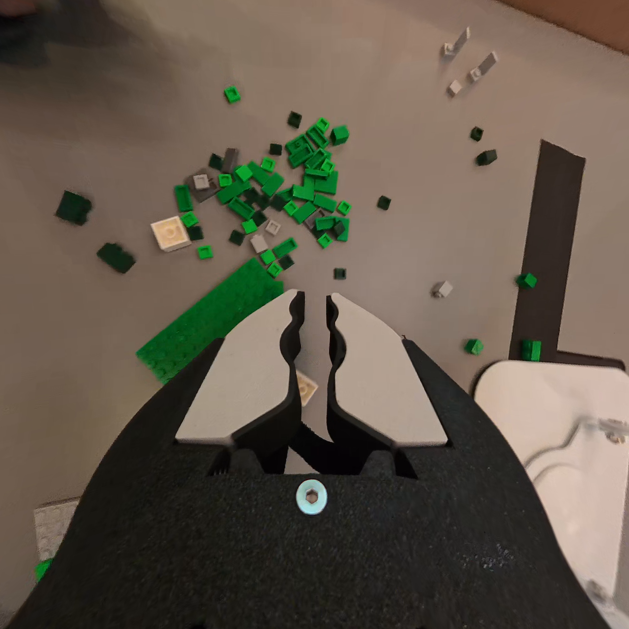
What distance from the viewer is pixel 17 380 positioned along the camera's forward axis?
15.7 cm

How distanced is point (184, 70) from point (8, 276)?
0.548ft

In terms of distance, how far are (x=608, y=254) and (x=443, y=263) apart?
16.7 cm

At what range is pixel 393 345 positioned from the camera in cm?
9.2

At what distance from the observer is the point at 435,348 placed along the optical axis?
209mm

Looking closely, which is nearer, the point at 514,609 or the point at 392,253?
the point at 514,609

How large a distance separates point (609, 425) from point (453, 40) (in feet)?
1.073

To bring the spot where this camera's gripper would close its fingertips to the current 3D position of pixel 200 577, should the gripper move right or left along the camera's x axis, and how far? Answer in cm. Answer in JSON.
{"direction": "left", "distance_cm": 1.7}

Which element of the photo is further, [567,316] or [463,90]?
[567,316]

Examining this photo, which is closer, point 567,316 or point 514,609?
point 514,609

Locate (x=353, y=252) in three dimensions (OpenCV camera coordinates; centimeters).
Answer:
(2.9, -4.6, 19.5)

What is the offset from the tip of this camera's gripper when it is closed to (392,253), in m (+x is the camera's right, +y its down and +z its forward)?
(0.059, -0.037, 0.057)

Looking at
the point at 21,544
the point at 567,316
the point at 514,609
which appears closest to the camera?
the point at 514,609

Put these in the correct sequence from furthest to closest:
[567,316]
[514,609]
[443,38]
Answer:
1. [567,316]
2. [443,38]
3. [514,609]

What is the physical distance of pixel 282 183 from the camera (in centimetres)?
18.4

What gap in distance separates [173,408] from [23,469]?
17.8 cm

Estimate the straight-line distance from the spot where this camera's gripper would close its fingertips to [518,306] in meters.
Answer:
0.188

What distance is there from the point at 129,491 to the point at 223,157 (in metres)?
0.187

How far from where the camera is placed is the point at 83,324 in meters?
0.163

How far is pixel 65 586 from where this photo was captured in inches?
1.65

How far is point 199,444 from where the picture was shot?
0.062 m

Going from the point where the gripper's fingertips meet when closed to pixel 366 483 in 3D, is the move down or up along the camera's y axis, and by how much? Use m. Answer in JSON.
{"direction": "down", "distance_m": 0.042}

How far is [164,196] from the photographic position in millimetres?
170

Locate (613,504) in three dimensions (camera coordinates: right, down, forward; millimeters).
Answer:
(269, 170, 237)

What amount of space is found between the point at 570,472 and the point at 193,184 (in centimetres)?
36.7

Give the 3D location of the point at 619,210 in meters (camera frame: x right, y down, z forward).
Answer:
(0.276, -0.094, 0.239)

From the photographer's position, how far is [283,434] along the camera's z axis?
72 millimetres
